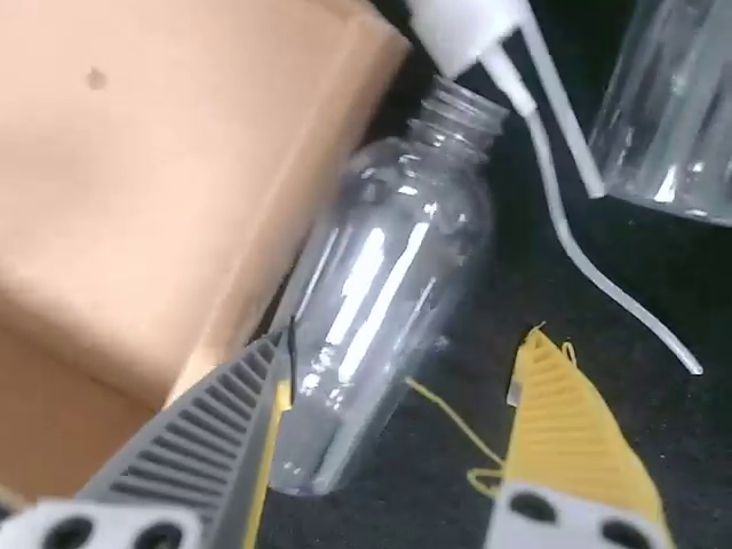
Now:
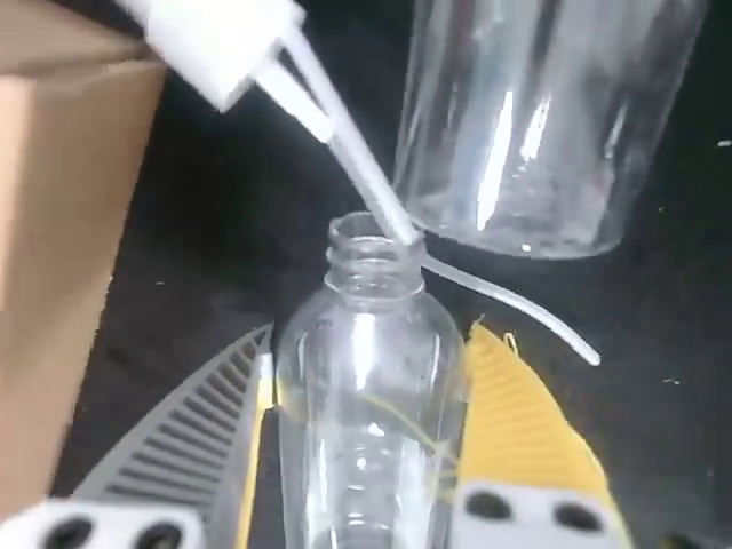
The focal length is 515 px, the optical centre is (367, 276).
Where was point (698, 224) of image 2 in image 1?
out of view
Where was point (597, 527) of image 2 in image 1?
on the gripper
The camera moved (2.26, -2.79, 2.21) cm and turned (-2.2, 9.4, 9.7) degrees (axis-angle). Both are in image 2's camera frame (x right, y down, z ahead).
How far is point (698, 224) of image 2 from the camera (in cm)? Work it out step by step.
In image 1: out of view, so can't triangulate
Estimated depth ≈ 14.8 cm
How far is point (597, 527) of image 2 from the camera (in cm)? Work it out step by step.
In image 1: it moves with the camera, so can't triangulate
Estimated depth ≈ 7.5 cm
